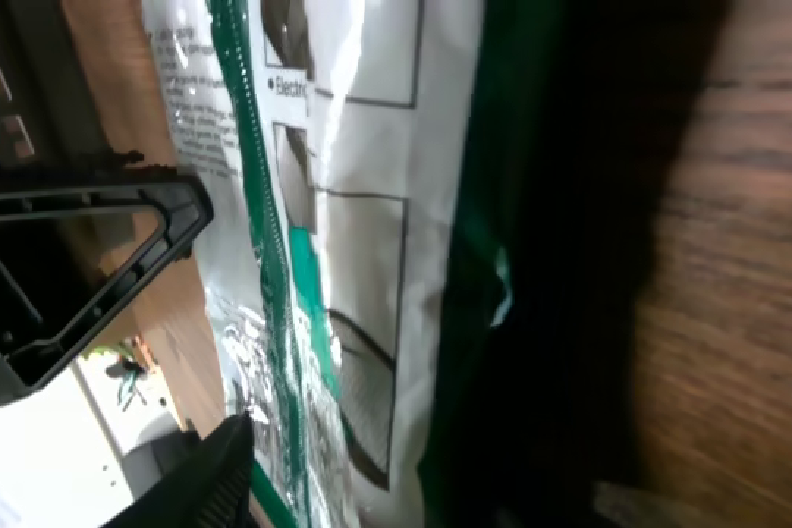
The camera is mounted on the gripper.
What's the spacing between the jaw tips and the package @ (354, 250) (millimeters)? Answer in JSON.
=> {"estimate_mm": 51}
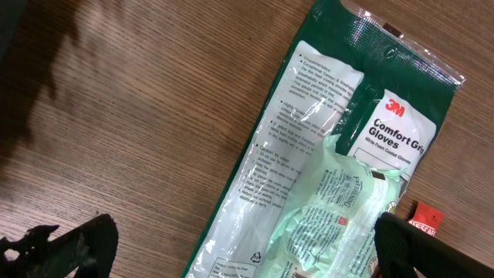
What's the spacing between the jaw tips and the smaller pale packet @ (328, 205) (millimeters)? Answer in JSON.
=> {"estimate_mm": 75}
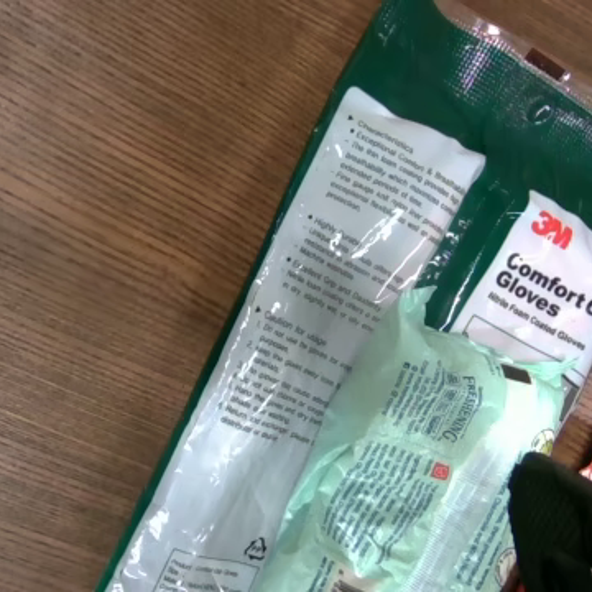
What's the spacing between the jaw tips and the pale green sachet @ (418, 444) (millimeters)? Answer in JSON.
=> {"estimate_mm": 77}
